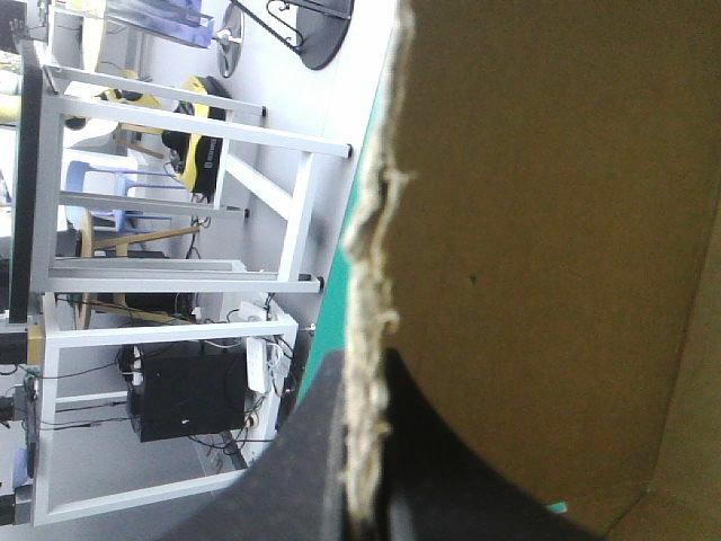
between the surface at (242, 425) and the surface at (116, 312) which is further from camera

The surface at (116, 312)

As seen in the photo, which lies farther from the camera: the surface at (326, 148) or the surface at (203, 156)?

The surface at (203, 156)

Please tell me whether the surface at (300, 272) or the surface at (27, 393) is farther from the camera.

The surface at (300, 272)

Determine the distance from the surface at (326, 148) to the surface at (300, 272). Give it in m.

About 0.72 meters

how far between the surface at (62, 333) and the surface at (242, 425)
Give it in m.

About 1.09 meters

